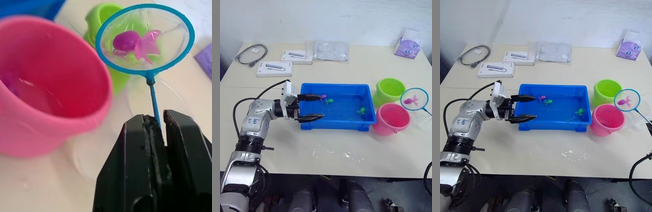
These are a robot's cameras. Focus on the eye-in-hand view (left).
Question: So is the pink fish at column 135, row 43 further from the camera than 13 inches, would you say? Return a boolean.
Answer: False

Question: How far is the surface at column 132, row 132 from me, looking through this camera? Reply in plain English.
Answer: The estimated depth of the surface at column 132, row 132 from the camera is 2.9 inches.

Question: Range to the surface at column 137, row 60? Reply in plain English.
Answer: The surface at column 137, row 60 appears at a camera distance of 7.5 inches.

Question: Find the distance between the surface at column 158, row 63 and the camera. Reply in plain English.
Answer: The depth of the surface at column 158, row 63 is 7.5 inches.

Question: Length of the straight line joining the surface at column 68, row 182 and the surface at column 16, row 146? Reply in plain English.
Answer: Straight-line distance, the surface at column 68, row 182 to the surface at column 16, row 146: 2.7 inches.

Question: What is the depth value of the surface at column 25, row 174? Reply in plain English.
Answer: The surface at column 25, row 174 appears at a camera distance of 9.7 inches.

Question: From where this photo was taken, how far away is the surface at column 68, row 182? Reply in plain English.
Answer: The camera sees the surface at column 68, row 182 at a depth of 10.3 inches.

